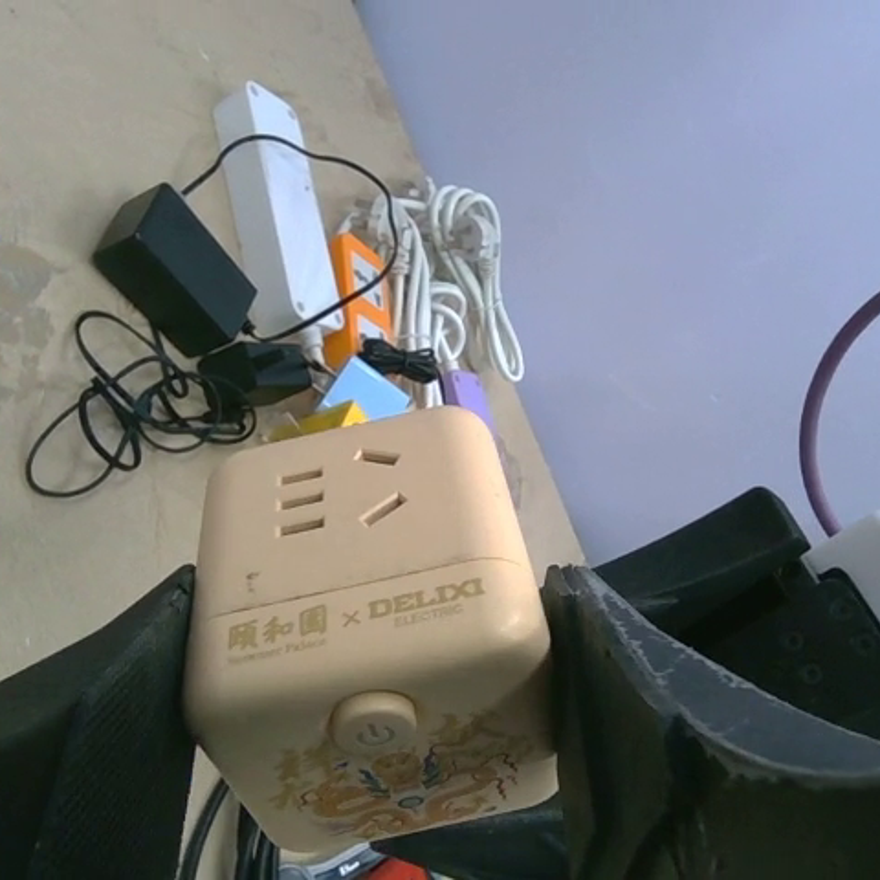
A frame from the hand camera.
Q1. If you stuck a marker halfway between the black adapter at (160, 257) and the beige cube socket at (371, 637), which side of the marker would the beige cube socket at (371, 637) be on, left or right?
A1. Right.

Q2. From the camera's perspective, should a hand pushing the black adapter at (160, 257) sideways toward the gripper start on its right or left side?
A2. Left.

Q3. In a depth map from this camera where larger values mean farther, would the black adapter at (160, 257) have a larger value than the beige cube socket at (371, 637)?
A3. Yes.

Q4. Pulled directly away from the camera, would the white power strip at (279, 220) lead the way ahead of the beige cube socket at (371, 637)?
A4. Yes.

